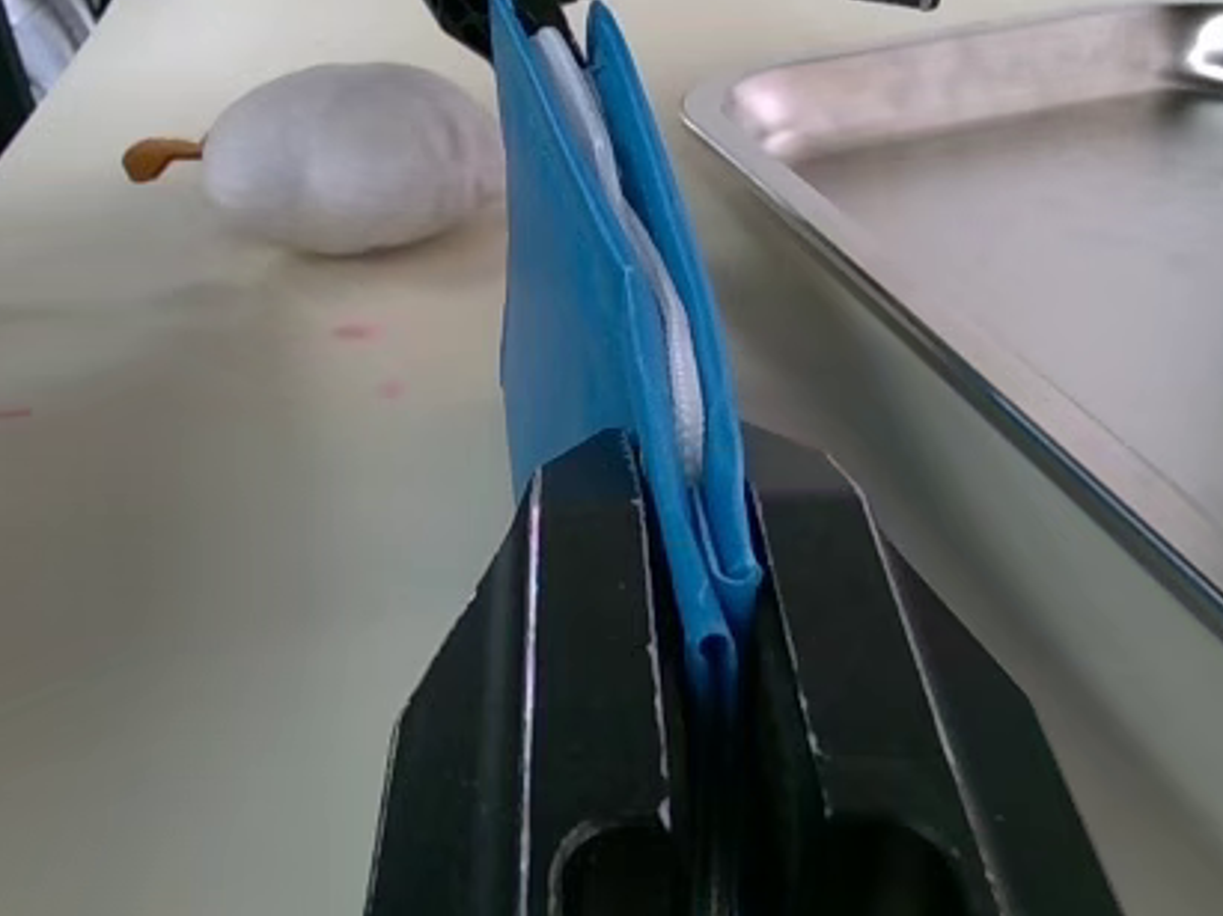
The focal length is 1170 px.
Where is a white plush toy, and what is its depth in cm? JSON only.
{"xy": [337, 159], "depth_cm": 29.2}
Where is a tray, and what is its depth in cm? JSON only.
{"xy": [1191, 236], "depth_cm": 29.5}
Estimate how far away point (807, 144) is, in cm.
34.5
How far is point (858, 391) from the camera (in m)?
0.243
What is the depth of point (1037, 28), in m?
0.358
